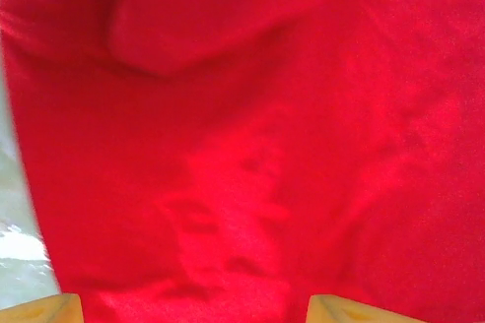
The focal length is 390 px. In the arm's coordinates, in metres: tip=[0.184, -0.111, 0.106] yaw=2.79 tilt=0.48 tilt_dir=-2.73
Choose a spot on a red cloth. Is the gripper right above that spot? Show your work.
Red cloth: at (248, 179)
Where the gripper would land: (124, 197)
Offset right in the picture ≈ 0.064 m
Offset up in the picture ≈ 0.005 m
Picture right, in the arm's axes = (cos(yaw), sin(yaw)) = (cos(2.79), sin(2.79)) = (-0.939, 0.344)
Picture up, in the arm's axes = (-sin(yaw), cos(yaw)) = (-0.344, -0.939)
Move = offset right × picture right + offset up × picture up = 0.064 × (-0.939, 0.344) + 0.005 × (-0.344, -0.939) = (-0.062, 0.017) m
Target = tip + move = (0.184, -0.111) + (-0.062, 0.017) = (0.122, -0.094) m
Length of the move = √((-0.062)² + 0.017²) = 0.064 m
Lined up (within 0.02 m)? 0.064 ≥ 0.02, so no
